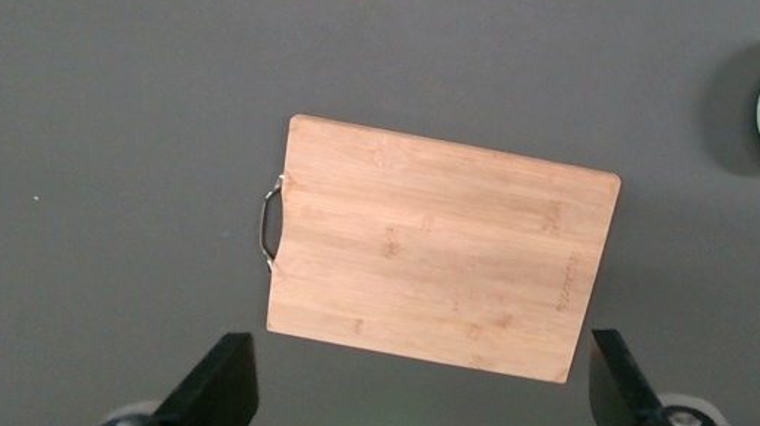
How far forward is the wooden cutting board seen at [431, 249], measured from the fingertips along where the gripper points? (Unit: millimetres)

Approx. 416 millimetres.

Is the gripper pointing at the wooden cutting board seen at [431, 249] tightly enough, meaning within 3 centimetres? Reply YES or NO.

NO.

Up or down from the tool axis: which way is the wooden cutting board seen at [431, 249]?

Down.

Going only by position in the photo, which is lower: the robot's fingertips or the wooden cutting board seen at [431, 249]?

The robot's fingertips.

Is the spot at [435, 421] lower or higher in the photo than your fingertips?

Lower.

